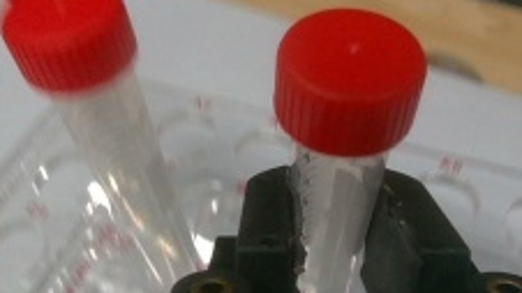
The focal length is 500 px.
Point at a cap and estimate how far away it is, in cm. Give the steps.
Pixel: (352, 70)
Edge pixels: (276, 83), (421, 83)
Apparent size = 421 − 276 = 145 px
Actual size ≈ 1.6 cm
Depth = focal length × actual size / apparent size = 500 × 1.6 / 145 = 5.5 cm
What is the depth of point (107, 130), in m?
0.10
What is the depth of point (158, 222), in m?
0.12
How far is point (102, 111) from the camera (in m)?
0.09
